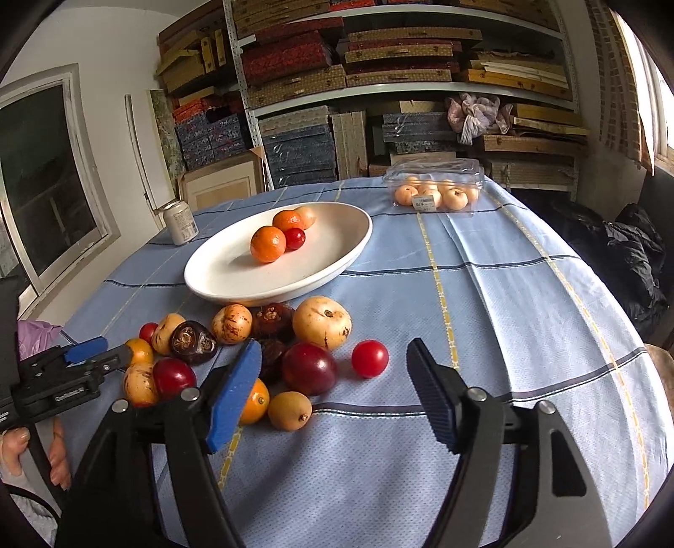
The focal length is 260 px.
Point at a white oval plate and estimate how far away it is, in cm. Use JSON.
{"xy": [223, 272], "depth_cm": 33.8}
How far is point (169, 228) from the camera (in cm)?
47.1
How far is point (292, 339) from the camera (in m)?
0.223
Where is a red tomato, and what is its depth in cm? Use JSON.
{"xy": [368, 356], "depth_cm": 17.6}
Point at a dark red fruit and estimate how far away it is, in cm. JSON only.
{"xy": [310, 368], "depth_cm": 16.7}
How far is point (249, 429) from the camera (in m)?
0.159
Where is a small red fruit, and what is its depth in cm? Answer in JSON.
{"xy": [146, 334], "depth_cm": 23.0}
